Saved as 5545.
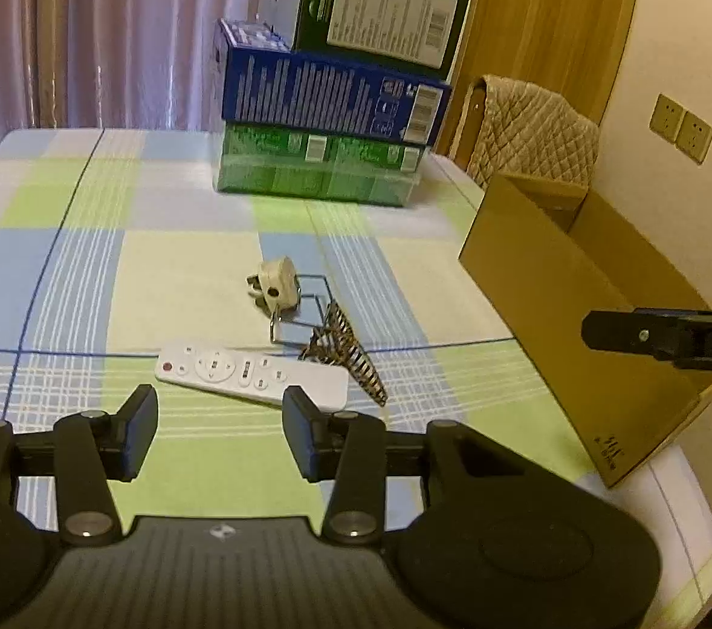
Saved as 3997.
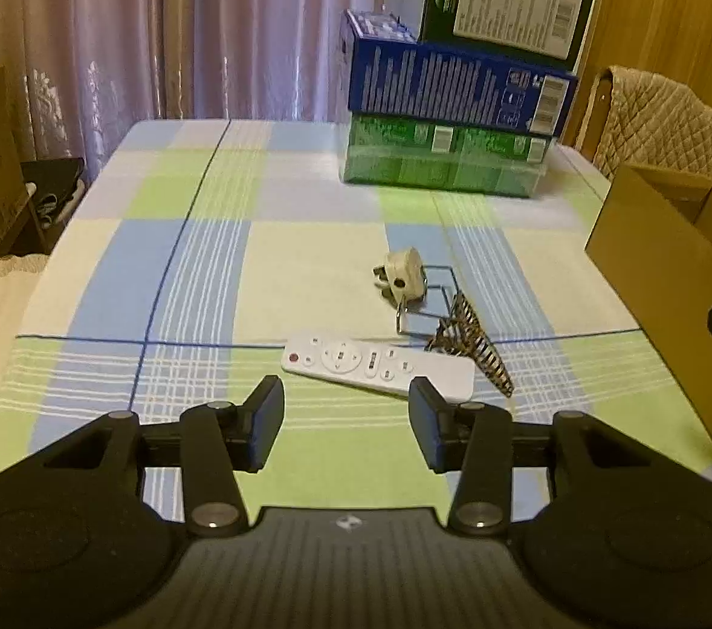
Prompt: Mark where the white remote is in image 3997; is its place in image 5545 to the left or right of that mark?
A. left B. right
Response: A

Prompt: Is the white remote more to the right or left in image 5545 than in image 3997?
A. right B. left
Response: B

